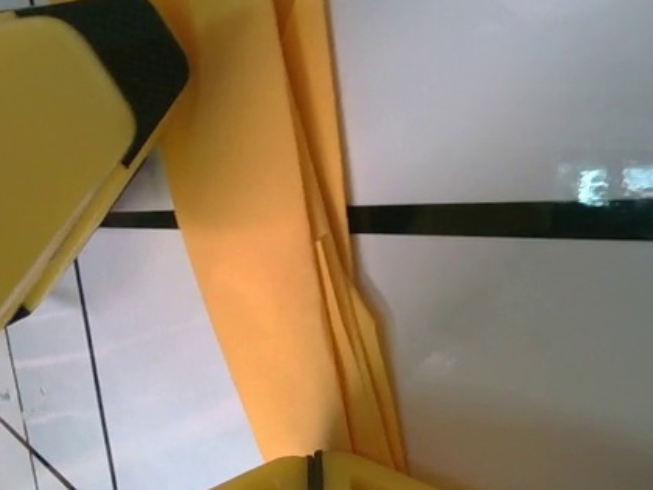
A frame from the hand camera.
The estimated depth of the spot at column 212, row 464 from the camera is 133mm.
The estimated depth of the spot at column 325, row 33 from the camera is 84mm.
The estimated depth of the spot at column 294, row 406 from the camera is 100mm.
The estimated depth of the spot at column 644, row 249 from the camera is 59mm.
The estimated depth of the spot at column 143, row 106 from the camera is 94mm.
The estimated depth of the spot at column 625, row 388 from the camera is 62mm.
